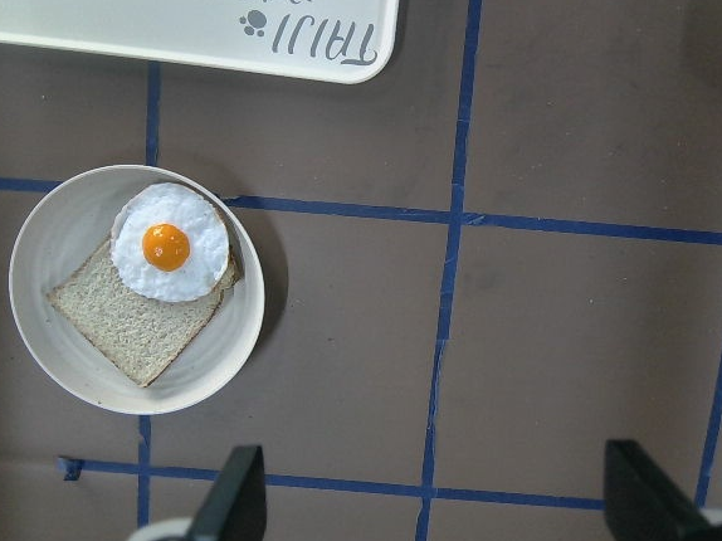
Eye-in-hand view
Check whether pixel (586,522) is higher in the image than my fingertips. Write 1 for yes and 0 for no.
0
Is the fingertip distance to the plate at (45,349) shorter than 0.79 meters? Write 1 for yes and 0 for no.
1
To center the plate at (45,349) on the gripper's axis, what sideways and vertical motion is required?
0.289 meters to the left, then 0.059 meters down
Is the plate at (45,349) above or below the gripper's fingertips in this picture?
above
